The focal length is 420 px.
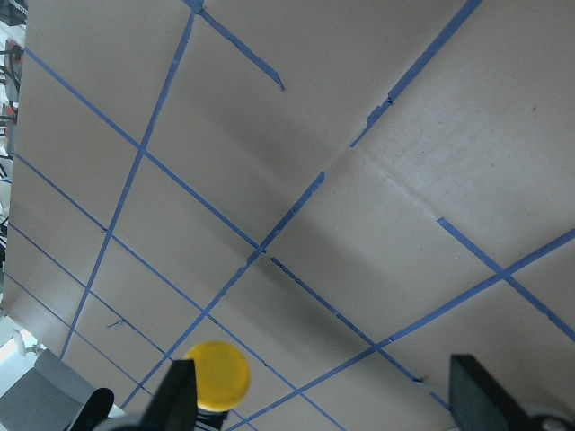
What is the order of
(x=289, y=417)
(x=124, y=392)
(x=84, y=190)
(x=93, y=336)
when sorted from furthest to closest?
(x=124, y=392)
(x=93, y=336)
(x=289, y=417)
(x=84, y=190)

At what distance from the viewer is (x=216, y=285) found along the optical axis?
74.5cm

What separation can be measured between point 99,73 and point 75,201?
296mm

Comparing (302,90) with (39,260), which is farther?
(39,260)

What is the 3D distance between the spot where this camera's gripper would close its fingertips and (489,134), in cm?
35.3

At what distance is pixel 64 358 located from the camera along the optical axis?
125.0 centimetres

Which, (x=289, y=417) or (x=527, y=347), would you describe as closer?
(x=527, y=347)

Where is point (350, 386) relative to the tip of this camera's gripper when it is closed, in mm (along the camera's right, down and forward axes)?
(96, 243, 575)

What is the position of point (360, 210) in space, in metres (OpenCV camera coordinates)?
(0.091, -0.006, 0.535)

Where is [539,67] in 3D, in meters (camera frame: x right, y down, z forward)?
(0.225, -0.133, 0.375)

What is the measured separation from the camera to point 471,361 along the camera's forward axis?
136mm

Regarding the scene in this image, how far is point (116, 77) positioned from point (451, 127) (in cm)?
45.5

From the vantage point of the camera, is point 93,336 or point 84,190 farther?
point 93,336

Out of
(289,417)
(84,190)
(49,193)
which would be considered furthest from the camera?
(289,417)

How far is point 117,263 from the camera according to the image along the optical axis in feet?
2.780

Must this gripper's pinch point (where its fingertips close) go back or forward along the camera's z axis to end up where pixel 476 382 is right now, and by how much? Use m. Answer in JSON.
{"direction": "back", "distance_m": 0.036}

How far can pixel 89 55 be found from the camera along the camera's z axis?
591mm

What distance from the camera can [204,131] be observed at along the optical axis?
1.886 feet

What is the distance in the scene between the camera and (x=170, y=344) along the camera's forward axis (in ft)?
3.051

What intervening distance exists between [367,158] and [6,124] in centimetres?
74.6

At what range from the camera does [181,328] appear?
0.872m

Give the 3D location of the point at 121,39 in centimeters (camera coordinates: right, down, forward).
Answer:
(-22.3, -23.3, 55.4)

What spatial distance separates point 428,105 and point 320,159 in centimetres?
14.4

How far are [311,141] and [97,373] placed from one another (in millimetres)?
1058

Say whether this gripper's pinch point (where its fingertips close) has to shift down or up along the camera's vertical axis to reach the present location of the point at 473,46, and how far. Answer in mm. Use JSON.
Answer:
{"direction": "up", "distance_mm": 215}

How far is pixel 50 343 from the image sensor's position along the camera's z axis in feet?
4.045

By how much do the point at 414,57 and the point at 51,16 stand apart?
50.3 cm
